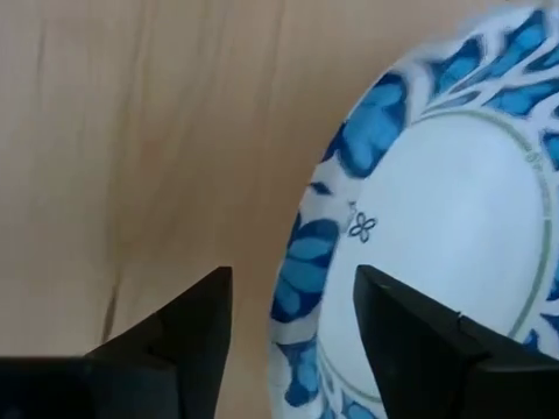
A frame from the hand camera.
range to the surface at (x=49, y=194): 101 millimeters
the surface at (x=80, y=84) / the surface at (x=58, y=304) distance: 65 millimeters
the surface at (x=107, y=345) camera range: 59 millimeters
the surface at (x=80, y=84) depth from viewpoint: 98 millimeters
